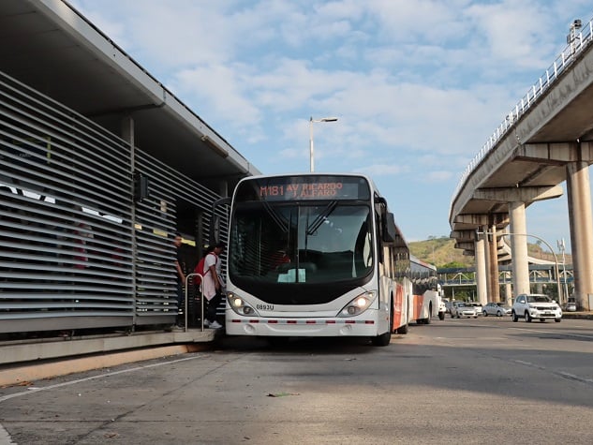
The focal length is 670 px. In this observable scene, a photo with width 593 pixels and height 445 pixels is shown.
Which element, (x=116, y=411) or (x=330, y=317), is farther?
(x=330, y=317)

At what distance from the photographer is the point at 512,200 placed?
55.7m

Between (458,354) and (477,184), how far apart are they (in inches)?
1814

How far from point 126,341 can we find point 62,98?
4259 mm

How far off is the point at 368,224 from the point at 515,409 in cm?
655

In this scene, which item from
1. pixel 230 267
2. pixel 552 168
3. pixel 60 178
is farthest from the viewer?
pixel 552 168

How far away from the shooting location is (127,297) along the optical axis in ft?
37.6

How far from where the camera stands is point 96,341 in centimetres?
960

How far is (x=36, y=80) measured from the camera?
414 inches

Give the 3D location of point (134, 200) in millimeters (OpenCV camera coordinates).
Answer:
(-2866, -381, 11990)

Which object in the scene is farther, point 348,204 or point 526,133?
point 526,133

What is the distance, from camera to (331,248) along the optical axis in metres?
11.8

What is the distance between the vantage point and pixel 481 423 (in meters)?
5.06

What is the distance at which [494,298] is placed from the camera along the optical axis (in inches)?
2937

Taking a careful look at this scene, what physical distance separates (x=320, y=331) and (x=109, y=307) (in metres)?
3.48

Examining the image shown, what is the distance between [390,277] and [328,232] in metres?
2.97

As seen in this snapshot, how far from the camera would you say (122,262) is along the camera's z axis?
36.5 ft

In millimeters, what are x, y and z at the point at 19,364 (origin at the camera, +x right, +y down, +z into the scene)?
(-3327, 1711, 8184)

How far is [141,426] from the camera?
16.2 feet

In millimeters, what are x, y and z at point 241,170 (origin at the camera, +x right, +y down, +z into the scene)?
(-1432, -1338, 17487)

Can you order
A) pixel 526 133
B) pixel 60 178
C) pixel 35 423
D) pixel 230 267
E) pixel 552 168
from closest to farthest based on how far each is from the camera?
pixel 35 423
pixel 60 178
pixel 230 267
pixel 526 133
pixel 552 168

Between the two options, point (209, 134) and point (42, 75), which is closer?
point (42, 75)

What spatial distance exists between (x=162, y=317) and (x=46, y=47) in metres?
5.88
